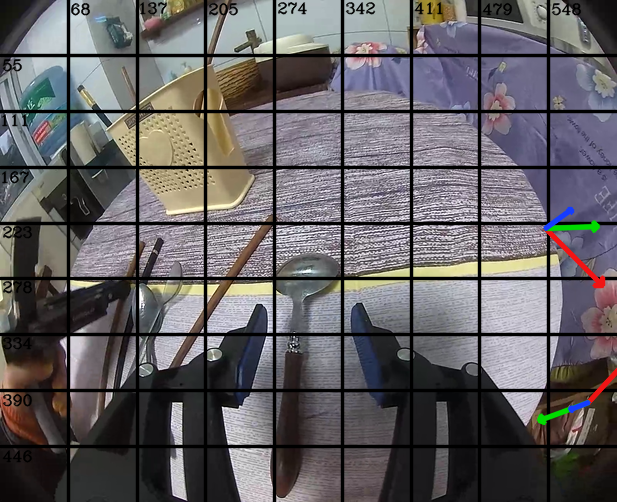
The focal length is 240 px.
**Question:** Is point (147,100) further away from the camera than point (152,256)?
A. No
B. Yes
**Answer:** A

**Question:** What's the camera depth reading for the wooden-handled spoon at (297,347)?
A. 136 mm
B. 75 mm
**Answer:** A

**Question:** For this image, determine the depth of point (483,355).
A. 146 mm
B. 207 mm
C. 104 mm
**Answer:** C

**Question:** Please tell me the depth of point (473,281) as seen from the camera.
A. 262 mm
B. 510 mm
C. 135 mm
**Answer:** C

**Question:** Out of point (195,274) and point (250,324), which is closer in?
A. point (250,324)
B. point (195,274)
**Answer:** A

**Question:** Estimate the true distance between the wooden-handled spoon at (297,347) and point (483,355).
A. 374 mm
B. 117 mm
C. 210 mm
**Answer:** B

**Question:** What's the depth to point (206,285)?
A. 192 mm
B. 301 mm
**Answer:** A

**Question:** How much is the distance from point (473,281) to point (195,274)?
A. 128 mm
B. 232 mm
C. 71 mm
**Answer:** B

